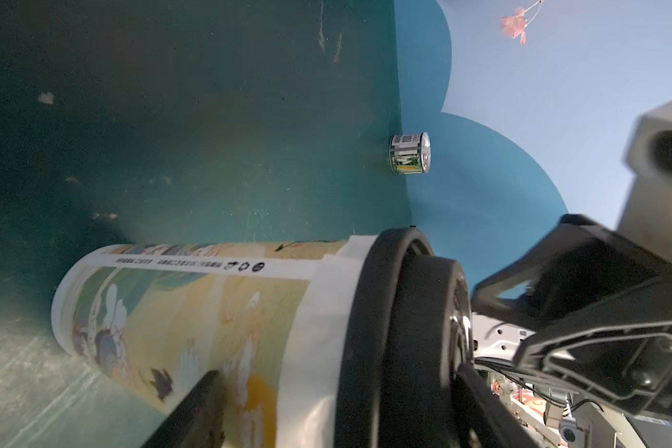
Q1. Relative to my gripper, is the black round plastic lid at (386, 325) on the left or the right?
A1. right

